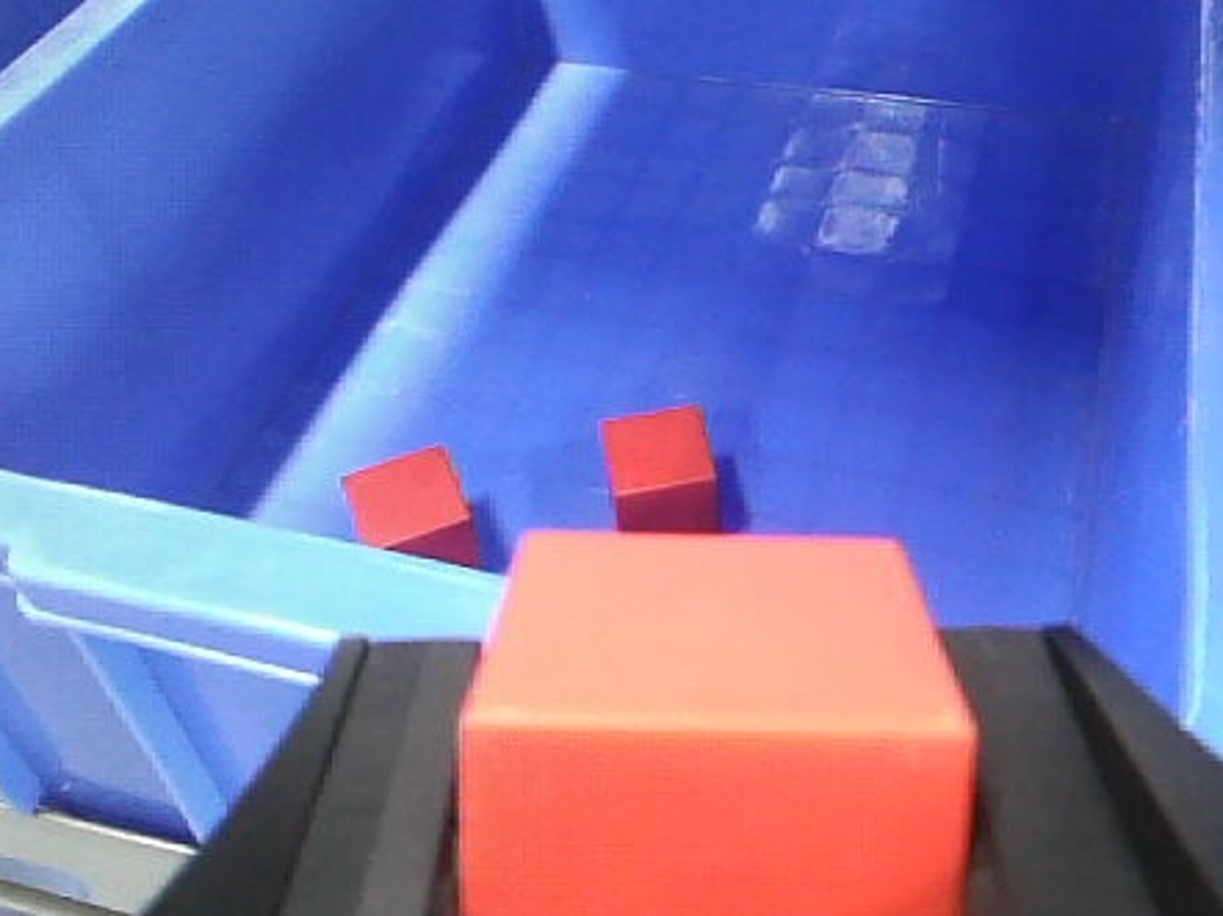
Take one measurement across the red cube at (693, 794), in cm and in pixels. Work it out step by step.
Actual size ≈ 3.3 cm
Edge pixels: (457, 794), (975, 794)
Apparent size = 975 - 457 = 518 px
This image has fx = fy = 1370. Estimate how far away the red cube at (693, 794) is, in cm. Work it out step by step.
Depth = focal length * actual size / apparent size = 1370 * 3.3 / 518 = 8.7 cm
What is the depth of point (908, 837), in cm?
8.8
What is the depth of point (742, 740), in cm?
8.4
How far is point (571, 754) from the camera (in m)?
0.084
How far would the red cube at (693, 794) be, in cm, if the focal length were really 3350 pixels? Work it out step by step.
Depth = focal length * actual size / apparent size = 3350 * 3.3 / 518 = 21.3 cm
